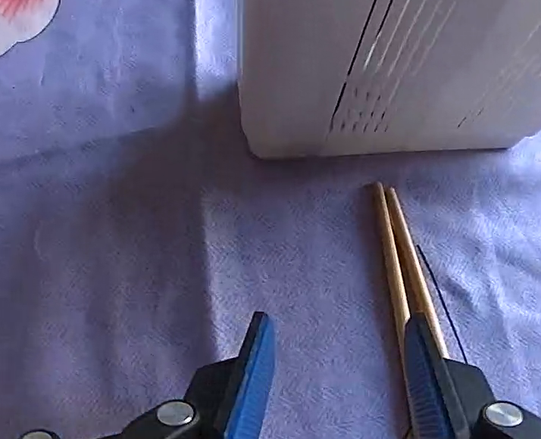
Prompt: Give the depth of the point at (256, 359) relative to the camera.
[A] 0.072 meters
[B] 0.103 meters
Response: B

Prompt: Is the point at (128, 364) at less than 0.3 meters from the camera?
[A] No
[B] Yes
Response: B

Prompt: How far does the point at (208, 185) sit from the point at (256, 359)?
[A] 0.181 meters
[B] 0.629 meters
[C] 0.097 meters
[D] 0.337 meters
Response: C

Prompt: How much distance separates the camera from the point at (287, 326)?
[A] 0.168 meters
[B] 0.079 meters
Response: A

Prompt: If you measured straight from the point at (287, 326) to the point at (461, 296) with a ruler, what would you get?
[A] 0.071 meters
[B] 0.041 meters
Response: A

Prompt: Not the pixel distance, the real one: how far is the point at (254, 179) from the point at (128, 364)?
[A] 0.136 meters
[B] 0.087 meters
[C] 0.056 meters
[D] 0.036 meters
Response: B

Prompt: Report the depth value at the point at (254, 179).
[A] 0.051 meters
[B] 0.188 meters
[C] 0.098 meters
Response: B

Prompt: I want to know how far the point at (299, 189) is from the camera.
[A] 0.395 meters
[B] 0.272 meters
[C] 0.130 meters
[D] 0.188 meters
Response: D

